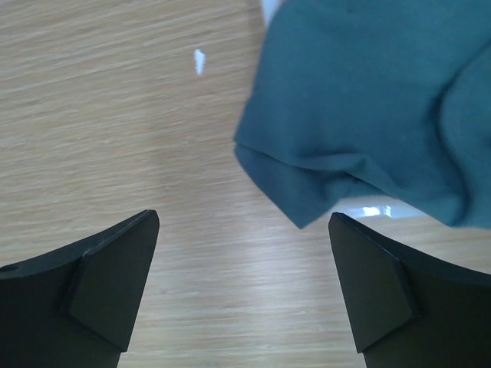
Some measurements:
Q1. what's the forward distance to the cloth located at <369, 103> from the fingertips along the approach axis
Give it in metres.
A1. 0.102 m

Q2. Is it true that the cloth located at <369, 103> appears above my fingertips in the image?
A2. Yes

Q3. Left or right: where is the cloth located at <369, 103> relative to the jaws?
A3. Right

